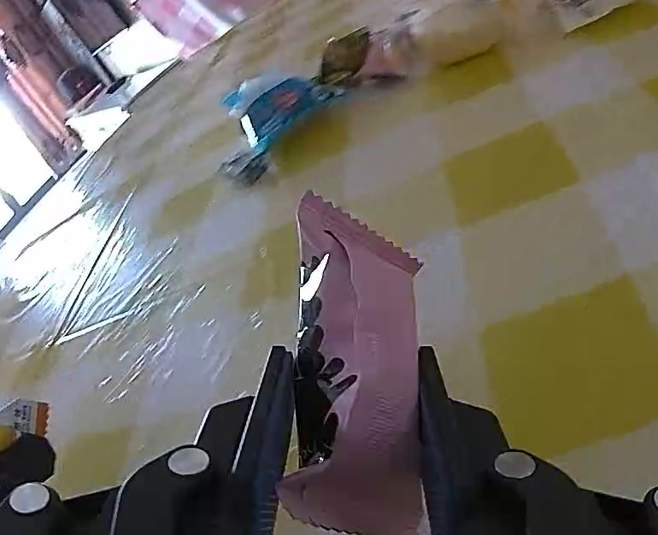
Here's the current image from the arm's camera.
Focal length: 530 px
### So how far away from us is the flat pink wrapper in this picture, in cm? A rough figure will do. Say it as you would aloud.
eleven centimetres

### Check whether the distance from the camera to the spot at pixel (370,396) is below 6 centimetres. Reply YES or NO.
NO

### distance camera the spot at pixel (186,116)
Measure in cm. A rough figure will do. Say it as you would aloud.
fifty-nine centimetres

